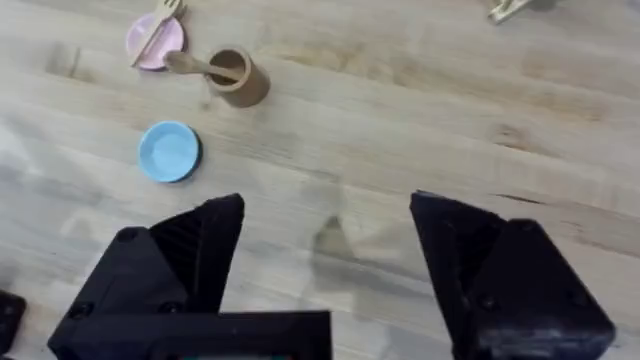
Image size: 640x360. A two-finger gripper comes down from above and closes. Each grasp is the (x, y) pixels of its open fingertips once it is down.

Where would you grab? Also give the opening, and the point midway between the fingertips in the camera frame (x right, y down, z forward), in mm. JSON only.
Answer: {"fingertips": [[249, 114], [254, 45]], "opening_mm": 89, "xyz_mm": [-89, -117, 447]}

